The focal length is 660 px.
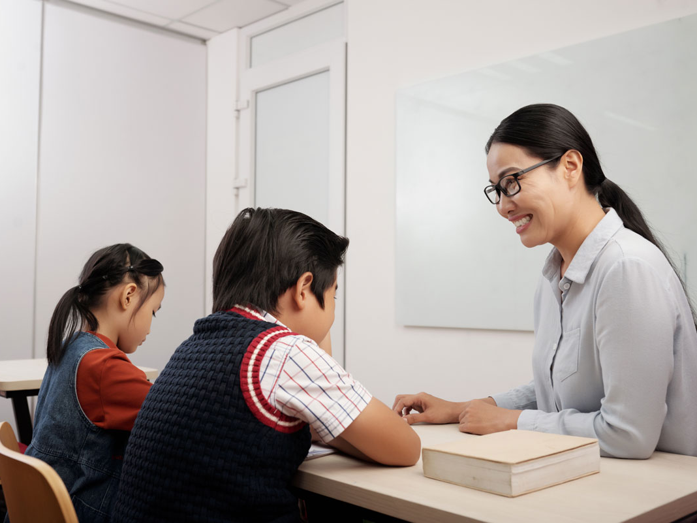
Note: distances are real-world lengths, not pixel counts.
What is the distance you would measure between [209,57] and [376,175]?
1903 millimetres

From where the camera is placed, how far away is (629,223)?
1.38 meters

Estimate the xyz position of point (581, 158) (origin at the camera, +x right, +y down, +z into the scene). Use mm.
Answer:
(477, -212, 1373)

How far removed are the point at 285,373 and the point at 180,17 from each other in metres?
3.92

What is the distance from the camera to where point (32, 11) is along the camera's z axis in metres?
3.90

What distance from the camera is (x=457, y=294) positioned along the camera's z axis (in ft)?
10.4

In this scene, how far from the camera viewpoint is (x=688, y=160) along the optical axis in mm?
2433

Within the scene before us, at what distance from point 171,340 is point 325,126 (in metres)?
1.78

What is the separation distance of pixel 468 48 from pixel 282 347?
2538mm

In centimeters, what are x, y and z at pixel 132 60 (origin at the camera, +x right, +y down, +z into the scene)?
(-143, -133, 436)

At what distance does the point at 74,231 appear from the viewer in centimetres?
405

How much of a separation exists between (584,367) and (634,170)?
5.16 feet

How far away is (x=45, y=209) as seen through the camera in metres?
3.93

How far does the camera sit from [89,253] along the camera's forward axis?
4106mm

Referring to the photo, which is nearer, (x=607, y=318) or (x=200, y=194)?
(x=607, y=318)

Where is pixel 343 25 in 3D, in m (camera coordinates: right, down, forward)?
(-0.03, -1.38, 3.89)

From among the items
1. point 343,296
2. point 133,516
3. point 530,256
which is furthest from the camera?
point 343,296

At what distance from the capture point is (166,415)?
1.04 m

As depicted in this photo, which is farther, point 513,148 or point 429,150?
point 429,150

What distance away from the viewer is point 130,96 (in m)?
4.33

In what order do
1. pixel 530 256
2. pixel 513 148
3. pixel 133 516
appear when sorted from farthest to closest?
1. pixel 530 256
2. pixel 513 148
3. pixel 133 516

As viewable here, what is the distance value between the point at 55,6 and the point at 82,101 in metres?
0.58

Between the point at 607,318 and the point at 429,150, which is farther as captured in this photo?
the point at 429,150
